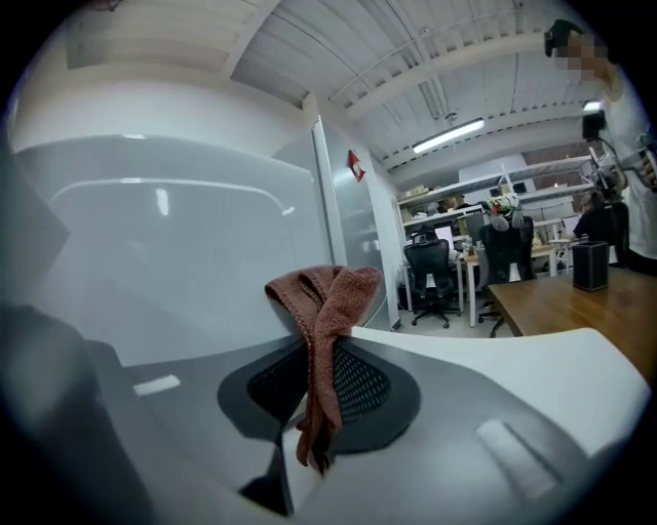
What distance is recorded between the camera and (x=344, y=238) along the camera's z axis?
49.0cm

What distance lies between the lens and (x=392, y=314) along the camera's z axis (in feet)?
6.093

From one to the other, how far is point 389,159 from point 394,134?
0.662m

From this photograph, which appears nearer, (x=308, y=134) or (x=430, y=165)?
(x=308, y=134)

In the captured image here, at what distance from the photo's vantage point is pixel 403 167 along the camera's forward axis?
291.7 centimetres

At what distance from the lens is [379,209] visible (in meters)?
2.178

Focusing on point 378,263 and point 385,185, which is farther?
point 385,185

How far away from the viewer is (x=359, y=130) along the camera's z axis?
1.856 meters

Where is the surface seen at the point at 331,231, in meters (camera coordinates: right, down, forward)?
(0.016, -0.090, 0.497)

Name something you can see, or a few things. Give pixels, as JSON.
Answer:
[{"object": "cloth", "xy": [329, 298]}]

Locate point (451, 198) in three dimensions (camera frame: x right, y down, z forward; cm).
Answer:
(219.8, -106.9, 219.5)

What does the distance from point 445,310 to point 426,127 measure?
2.949m

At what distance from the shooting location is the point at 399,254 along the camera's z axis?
257.7 centimetres

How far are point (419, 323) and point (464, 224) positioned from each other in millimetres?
1657

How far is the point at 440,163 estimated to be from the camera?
2420 mm

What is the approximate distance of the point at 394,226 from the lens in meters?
2.634

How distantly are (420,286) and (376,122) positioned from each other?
2.485 meters
